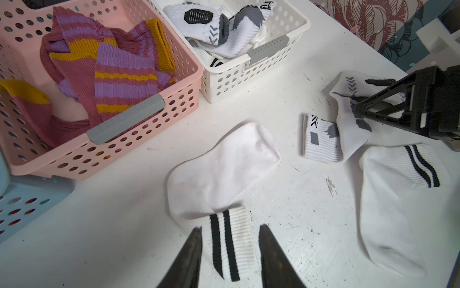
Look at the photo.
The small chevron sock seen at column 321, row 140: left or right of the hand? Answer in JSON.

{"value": "right"}

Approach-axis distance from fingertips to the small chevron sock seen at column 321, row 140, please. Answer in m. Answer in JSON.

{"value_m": 0.179}

